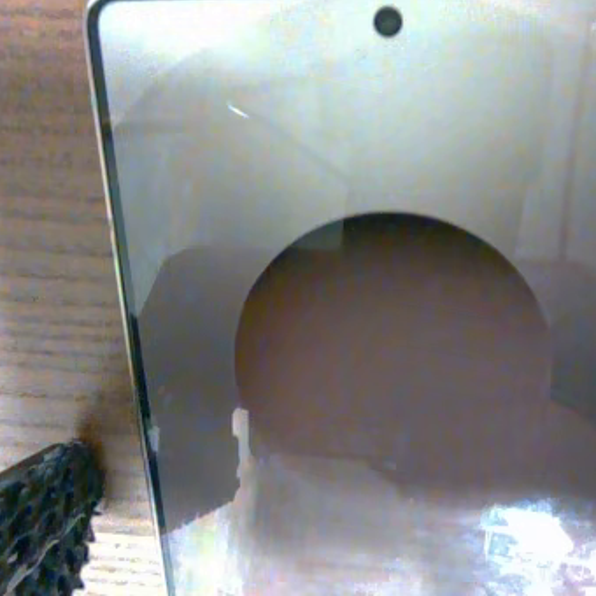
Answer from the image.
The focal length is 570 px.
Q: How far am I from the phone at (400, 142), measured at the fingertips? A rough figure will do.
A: 0.06 meters
